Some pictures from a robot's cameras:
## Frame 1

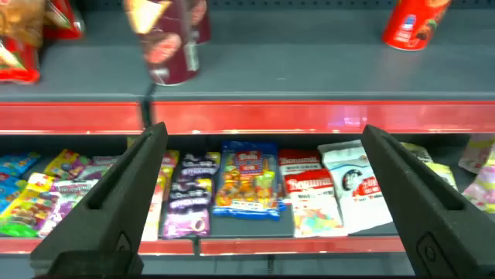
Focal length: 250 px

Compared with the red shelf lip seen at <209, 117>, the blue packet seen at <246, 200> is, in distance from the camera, farther.
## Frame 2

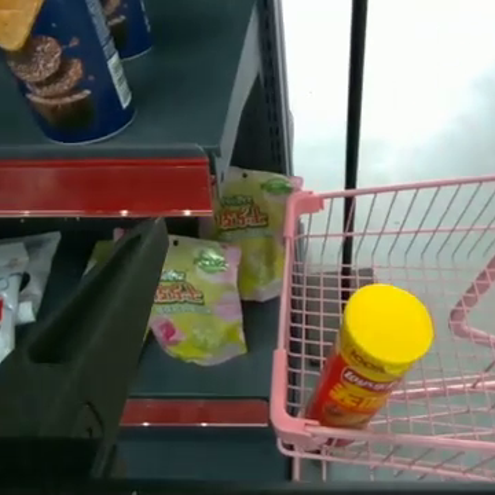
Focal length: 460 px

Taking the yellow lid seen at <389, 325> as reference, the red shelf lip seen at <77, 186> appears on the left side in the photo.
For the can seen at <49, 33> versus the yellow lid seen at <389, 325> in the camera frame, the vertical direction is up.
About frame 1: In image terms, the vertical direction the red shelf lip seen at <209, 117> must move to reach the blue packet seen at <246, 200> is down.
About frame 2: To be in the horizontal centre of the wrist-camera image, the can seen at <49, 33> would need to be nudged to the right.
